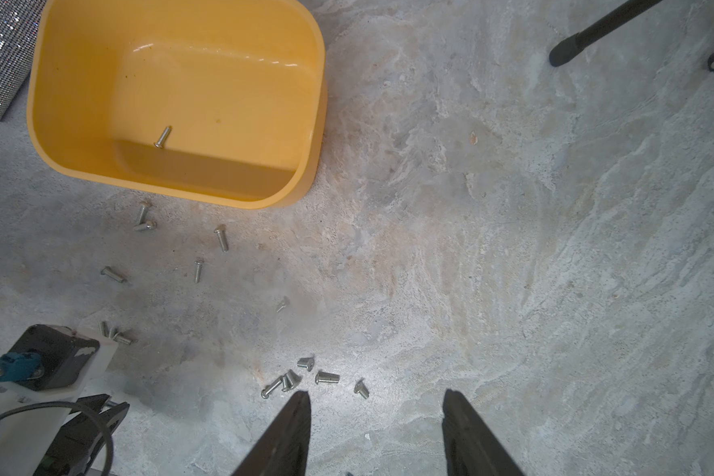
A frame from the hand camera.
[INFO] Euclidean distance to the screw at (106,271) from fingertips: 35.7 centimeters
